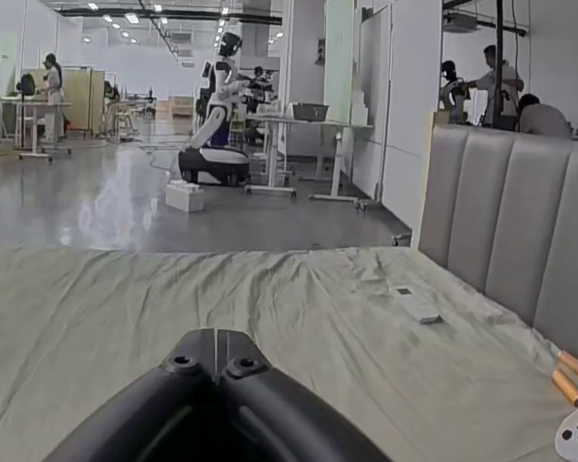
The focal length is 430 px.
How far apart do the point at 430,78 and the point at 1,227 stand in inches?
120.88

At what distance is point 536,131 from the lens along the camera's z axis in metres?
3.325

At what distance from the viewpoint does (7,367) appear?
50.5cm

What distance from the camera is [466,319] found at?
79.9cm

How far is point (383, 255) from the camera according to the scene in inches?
45.09

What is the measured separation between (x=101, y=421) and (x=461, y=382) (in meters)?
0.649

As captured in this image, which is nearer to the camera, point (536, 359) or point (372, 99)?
point (536, 359)

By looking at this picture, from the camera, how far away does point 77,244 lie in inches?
93.79

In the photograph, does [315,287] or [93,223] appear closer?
[315,287]

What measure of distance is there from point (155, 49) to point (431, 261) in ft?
22.603

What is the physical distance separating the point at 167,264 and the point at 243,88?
3.582 meters

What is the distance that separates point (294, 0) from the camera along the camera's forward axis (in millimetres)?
5487

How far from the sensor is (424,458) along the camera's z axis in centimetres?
46.3

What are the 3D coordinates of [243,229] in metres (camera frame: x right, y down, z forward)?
(-0.319, -0.008, 2.990)

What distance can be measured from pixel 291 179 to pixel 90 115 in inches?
150.79

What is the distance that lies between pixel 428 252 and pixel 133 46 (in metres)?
6.960

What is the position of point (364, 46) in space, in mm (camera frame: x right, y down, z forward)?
(814, -1841, 4045)

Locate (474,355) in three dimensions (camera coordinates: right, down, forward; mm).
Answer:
(317, 218, 680)

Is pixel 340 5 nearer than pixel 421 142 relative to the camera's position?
No

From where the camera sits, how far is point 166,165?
5.070m

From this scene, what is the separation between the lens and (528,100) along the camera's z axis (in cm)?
352.7

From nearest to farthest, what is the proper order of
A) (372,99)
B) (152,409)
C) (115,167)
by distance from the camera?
(152,409) < (372,99) < (115,167)

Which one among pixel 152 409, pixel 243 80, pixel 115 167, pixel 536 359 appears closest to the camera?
pixel 152 409
